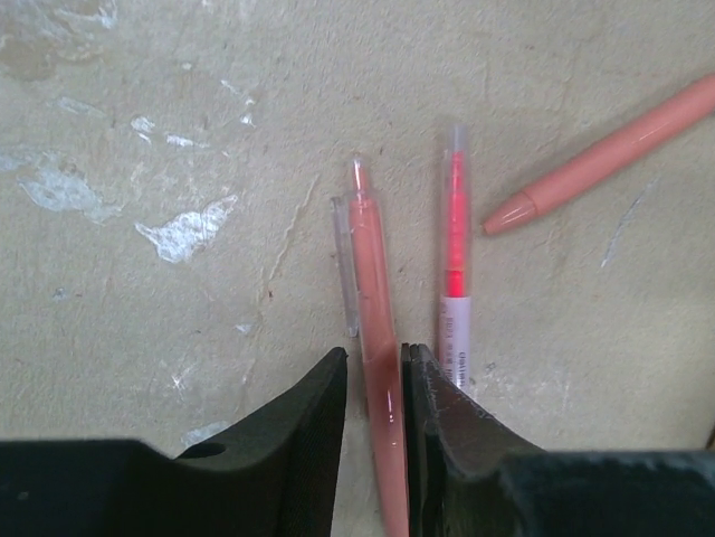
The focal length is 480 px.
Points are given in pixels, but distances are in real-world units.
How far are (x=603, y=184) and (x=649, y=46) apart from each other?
4.7cm

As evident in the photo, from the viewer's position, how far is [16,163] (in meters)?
0.15

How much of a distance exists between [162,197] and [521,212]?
0.11 m

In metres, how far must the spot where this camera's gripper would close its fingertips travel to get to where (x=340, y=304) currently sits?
0.02

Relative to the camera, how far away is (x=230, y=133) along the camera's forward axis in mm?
149

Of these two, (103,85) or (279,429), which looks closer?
(279,429)

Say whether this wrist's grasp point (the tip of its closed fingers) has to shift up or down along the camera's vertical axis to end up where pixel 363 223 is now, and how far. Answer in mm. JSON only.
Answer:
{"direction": "up", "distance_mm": 40}

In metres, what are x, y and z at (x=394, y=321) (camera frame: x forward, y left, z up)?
(0.160, -0.013, -0.018)

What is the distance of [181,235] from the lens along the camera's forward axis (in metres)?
0.15

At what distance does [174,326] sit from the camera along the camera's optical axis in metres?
0.16

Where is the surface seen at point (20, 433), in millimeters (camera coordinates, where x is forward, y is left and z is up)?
(160, 105, -52)

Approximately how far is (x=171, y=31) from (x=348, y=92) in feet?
0.17

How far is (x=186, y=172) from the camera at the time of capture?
150 millimetres

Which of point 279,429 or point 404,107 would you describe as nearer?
point 279,429

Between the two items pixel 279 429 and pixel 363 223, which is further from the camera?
pixel 363 223

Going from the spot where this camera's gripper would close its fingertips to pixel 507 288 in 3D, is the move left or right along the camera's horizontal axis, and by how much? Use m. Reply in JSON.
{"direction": "right", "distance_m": 0.044}

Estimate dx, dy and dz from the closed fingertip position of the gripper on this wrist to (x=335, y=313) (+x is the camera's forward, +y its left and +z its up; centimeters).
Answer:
(1.1, 1.4, 1.1)

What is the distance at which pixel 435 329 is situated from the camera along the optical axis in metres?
0.16

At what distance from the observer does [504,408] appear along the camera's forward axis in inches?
6.57

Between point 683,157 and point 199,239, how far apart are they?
16.4cm

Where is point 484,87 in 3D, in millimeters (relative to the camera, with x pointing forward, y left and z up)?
(149, -40, 57)

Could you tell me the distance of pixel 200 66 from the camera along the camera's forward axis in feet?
0.48

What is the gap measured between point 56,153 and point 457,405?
5.27 inches

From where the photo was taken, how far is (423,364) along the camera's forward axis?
0.402 ft

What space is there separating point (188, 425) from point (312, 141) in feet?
0.33
